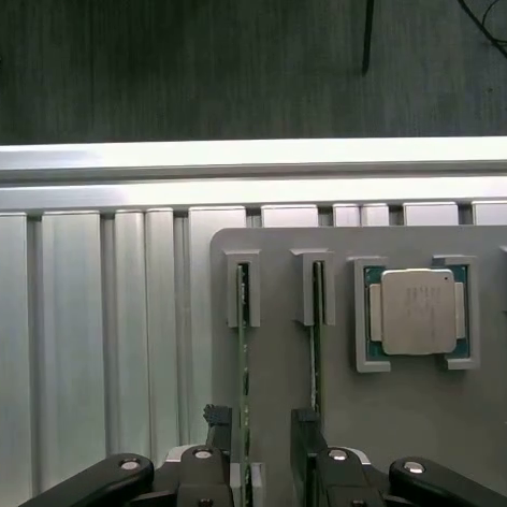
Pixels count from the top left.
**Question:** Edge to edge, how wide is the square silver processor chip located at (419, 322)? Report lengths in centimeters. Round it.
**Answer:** 4

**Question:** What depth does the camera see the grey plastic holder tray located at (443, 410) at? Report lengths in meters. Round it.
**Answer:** 0.22

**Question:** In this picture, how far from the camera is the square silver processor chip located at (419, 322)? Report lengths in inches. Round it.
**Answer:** 8

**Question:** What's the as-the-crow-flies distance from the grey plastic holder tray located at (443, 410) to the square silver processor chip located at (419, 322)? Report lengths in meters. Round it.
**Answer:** 0.05

